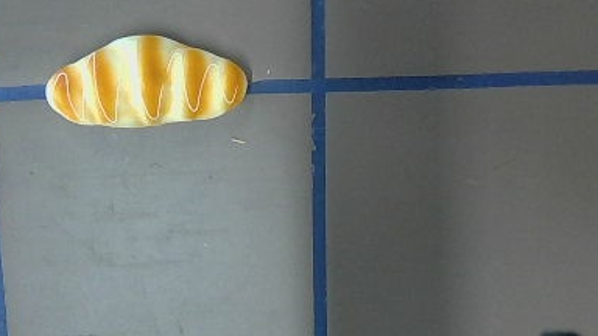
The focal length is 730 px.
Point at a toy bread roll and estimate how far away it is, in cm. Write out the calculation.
Pixel: (147, 83)
Edge pixels: (49, 80), (246, 80)
Size in pixels = 246 - 49 = 197 px
Physical size ≈ 13.4 cm
Distance = focal length * physical size / size in pixels = 730 * 13.4 / 197 = 49.7 cm
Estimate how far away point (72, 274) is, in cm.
53.7
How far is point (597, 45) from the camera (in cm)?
50.8
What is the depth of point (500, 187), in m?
0.525
